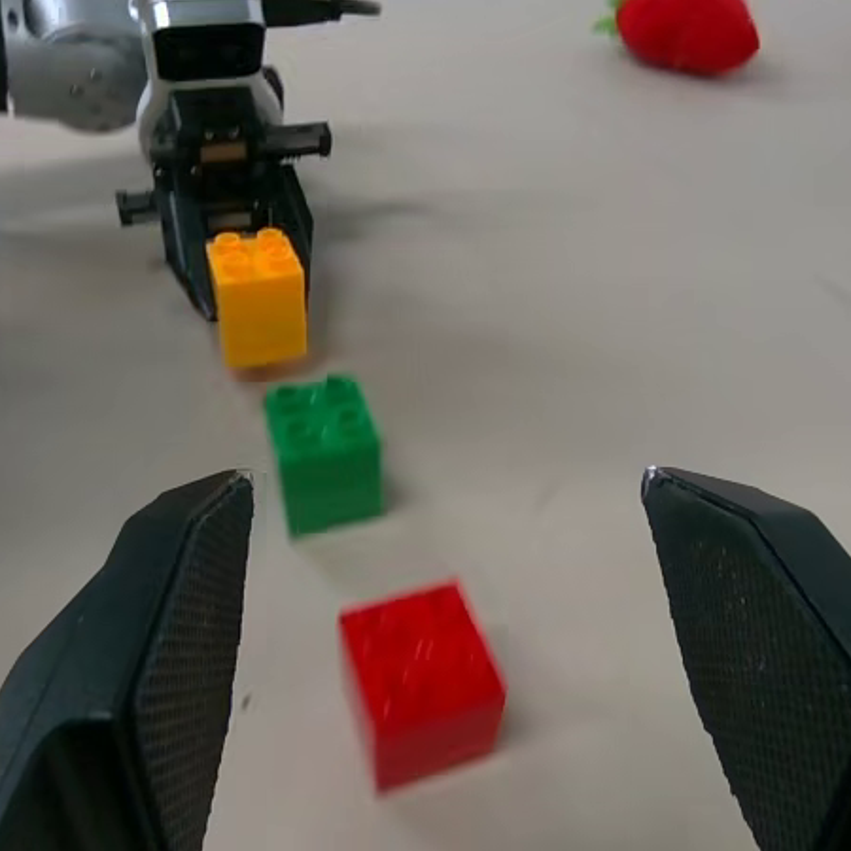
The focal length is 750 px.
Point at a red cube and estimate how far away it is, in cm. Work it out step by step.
Pixel: (420, 677)
Edges: (399, 596), (449, 769)
Apparent span = √((449 - 399)² + (769 - 596)²) = 180 px
Actual span ≈ 4.4 cm
Depth = focal length × actual span / apparent span = 750 × 4.4 / 180 = 18.3 cm
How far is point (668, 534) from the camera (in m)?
0.095
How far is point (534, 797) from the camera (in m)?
0.176
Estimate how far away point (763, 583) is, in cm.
7.2
